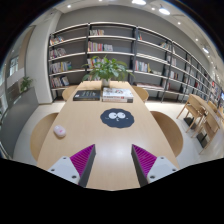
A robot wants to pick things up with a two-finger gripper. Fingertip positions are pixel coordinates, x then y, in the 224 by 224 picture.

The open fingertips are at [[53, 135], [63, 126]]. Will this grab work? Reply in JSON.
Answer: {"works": true}

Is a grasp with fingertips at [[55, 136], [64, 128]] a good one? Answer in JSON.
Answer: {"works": true}

